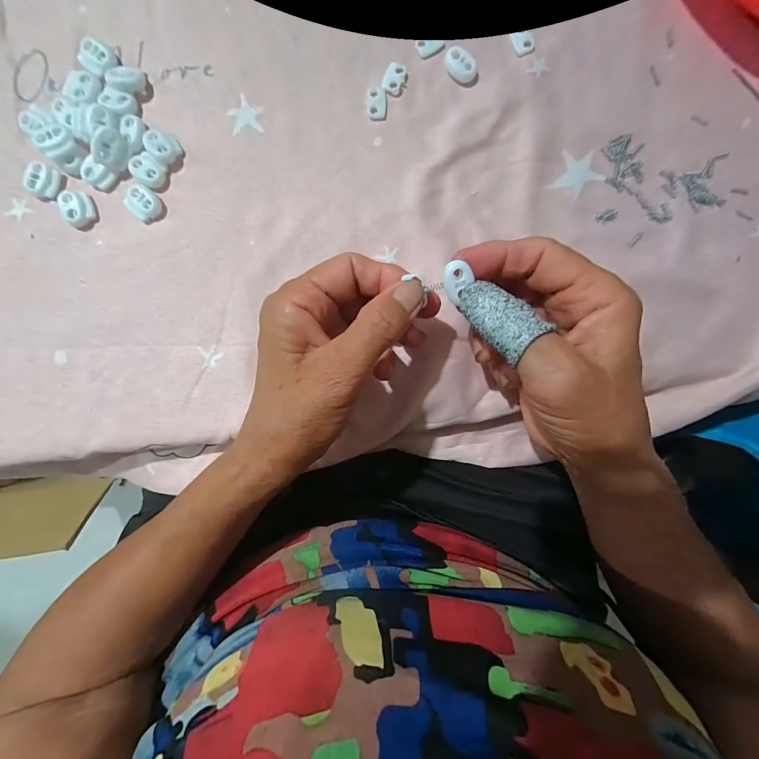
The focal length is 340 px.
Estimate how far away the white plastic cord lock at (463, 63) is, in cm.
22.0
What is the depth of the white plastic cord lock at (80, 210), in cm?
21.9
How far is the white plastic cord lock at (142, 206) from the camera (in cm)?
22.0
